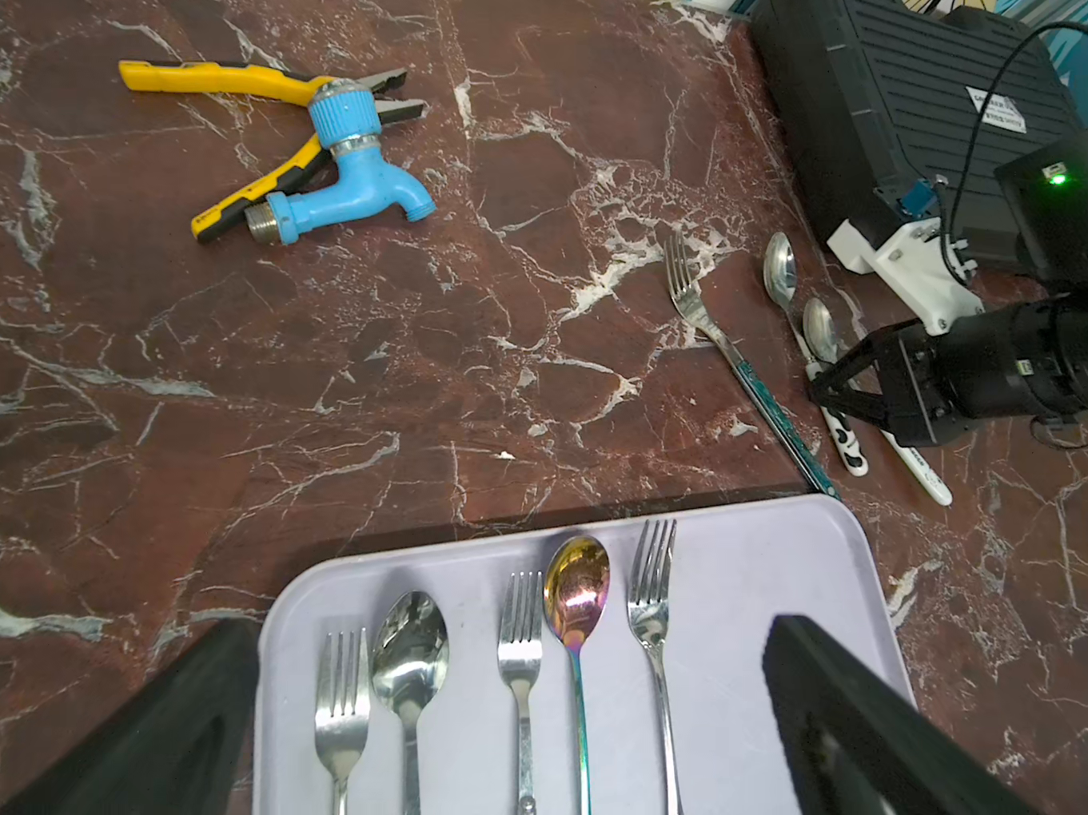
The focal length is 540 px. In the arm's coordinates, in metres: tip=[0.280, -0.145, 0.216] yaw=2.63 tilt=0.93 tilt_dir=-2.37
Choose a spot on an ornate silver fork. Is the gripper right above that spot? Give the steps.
Ornate silver fork: at (520, 651)
Going straight down, the gripper lands at: (364, 604)
Error right in the picture ≈ 0.081 m
Error up in the picture ≈ -0.022 m
Picture right, in the arm's axes = (cos(yaw), sin(yaw)) = (cos(2.63), sin(2.63)) = (-0.872, 0.490)
Picture up, in the arm's axes = (-sin(yaw), cos(yaw)) = (-0.490, -0.872)
Move = error right · picture right + error up · picture up = 0.081 · (-0.872, 0.490) + (-0.022) · (-0.490, -0.872) = (-0.060, 0.059) m
New position = tip + move = (0.280, -0.145) + (-0.060, 0.059) = (0.220, -0.086) m
Length of the move = √((-0.060)² + 0.059²) = 0.084 m
Lined up (within 0.02 m)? 0.084 ≥ 0.02, so no
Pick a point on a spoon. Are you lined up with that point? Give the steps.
Spoon: at (412, 634)
Going straight down, the gripper lands at: (364, 604)
Error right in the picture ≈ 0.019 m
Error up in the picture ≈ -0.011 m
Picture right, in the arm's axes = (cos(yaw), sin(yaw)) = (cos(2.63), sin(2.63)) = (-0.872, 0.490)
Picture up, in the arm's axes = (-sin(yaw), cos(yaw)) = (-0.490, -0.872)
Move = error right · picture right + error up · picture up = 0.019 · (-0.872, 0.490) + (-0.011) · (-0.490, -0.872) = (-0.011, 0.019) m
New position = tip + move = (0.280, -0.145) + (-0.011, 0.019) = (0.269, -0.126) m
Length of the move = √((-0.011)² + 0.019²) = 0.022 m
Lined up (within 0.02 m)? 0.022 ≥ 0.02, so no
